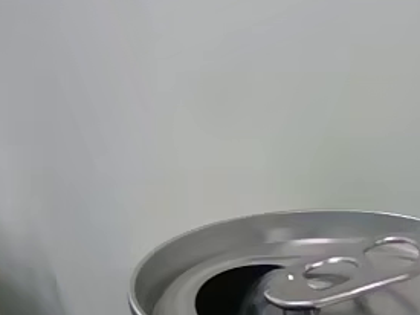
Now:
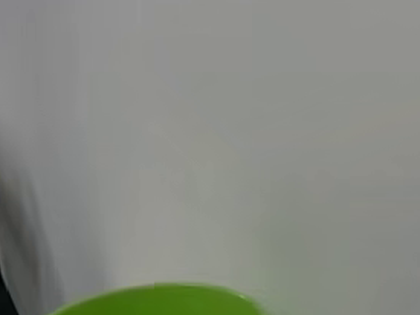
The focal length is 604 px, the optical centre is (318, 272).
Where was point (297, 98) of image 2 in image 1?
[326, 80]
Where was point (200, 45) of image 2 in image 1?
[234, 72]
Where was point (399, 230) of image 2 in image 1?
out of view
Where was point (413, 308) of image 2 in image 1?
out of view
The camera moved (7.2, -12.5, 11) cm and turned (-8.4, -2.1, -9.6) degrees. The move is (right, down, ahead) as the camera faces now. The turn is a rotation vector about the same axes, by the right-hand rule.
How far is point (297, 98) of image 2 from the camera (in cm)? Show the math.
Same point in image 1: (326, 80)
Lens distortion: small
Corrected for the turn = (326, 80) rotated by (8.4, 2.1, 9.6) degrees = (391, -17)
Shift in y = -17 - 98 = -115 px
Pixels from centre = -17 - 272 = -289 px
Depth = (focal length · move down - pixels from centre · move ahead) / shift = (604 · (-12.5) - (-289) · 11) / (-115) = (-7550 - (-3179)) / (-115) = -4371 / (-115) = 38.0 cm
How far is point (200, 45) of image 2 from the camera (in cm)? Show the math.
Same point in image 1: (234, 72)
Lens distortion: small
Corrected for the turn = (234, 72) rotated by (8.4, 2.1, 9.6) degrees = (296, -41)
Shift in x = 296 - 200 = 96 px
Pixels from centre = 296 - 318 = -22 px
Depth = (focal length · move right - pixels from centre · move ahead) / shift = (604 · 7.2 - (-22) · 11) / 96 = (4348.8 - (-242)) / 96 = 4590.8 / 96 = 47.8 cm
